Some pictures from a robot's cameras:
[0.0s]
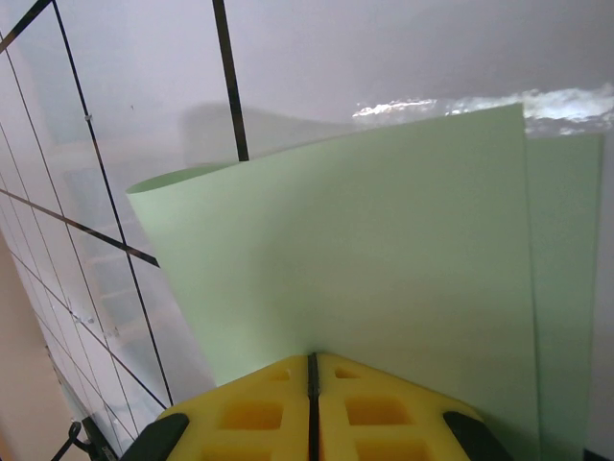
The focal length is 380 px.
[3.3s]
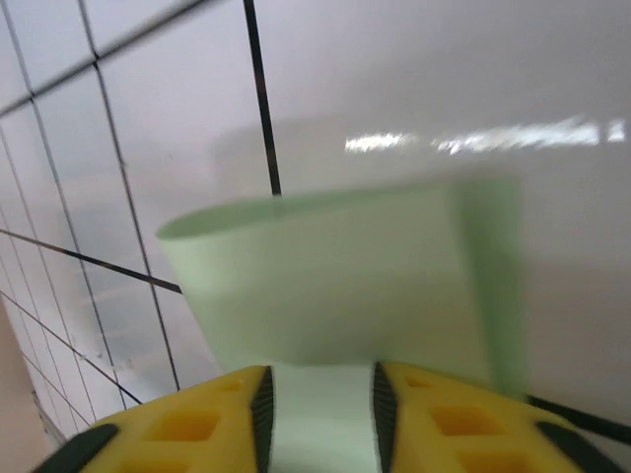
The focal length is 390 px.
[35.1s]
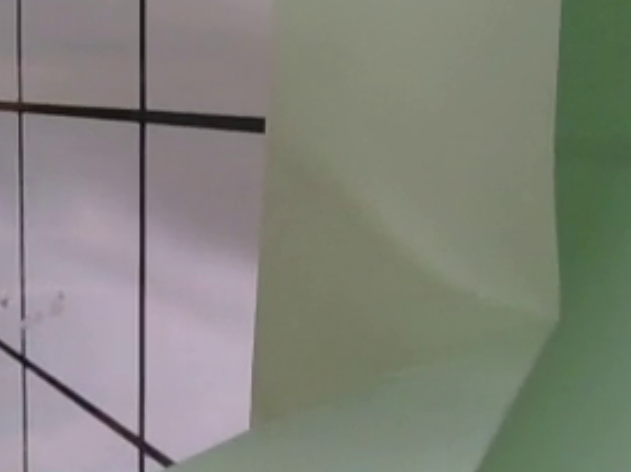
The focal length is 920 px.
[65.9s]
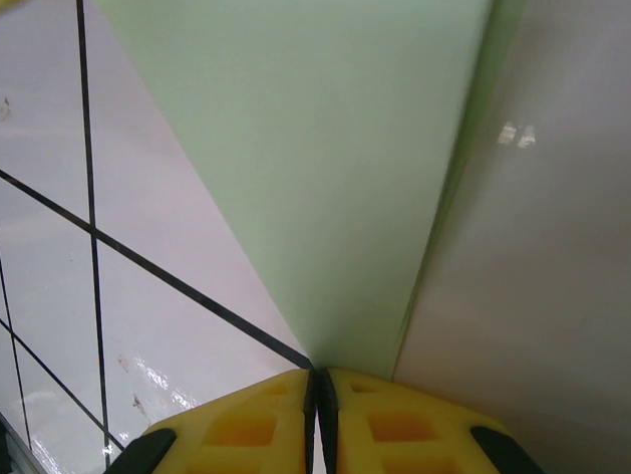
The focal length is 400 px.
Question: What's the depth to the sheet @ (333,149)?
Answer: around 7.6 centimeters

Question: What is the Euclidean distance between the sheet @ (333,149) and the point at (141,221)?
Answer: around 7.4 centimeters

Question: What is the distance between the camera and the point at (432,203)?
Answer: around 6.8 centimeters

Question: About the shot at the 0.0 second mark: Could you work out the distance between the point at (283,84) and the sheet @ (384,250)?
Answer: around 3.7 centimeters

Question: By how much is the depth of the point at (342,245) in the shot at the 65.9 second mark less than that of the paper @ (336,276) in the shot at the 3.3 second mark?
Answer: 2.0 centimeters

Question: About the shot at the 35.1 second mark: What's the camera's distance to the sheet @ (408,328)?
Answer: around 18.4 centimeters

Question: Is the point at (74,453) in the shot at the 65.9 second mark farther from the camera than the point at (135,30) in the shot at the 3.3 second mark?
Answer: yes

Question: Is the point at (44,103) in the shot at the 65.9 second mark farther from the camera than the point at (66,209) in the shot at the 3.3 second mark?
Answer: no

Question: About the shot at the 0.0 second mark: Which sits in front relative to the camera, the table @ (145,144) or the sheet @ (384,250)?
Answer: the sheet

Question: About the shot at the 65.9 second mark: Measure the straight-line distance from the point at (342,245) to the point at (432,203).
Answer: around 2.0 centimeters

